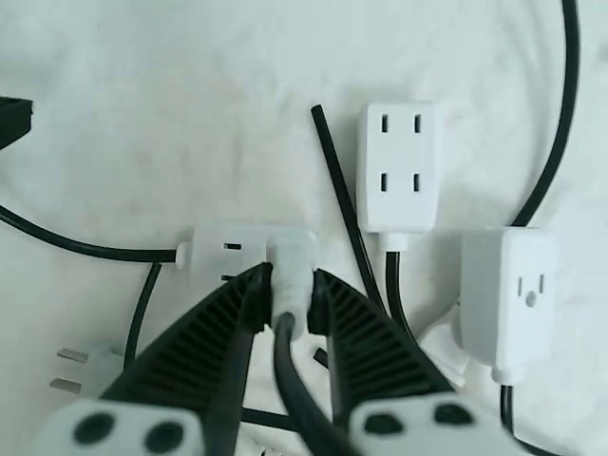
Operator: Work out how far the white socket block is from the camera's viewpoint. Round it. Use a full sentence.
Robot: From where the picture was taken, the white socket block is about 0.19 m away.
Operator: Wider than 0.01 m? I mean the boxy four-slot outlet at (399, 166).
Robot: yes
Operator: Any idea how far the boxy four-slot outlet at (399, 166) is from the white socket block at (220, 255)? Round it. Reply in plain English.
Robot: Straight-line distance, the boxy four-slot outlet at (399, 166) to the white socket block: 0.08 m.
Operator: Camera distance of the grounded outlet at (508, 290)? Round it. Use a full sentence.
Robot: The grounded outlet at (508, 290) lies at roughly 0.15 m from the camera.
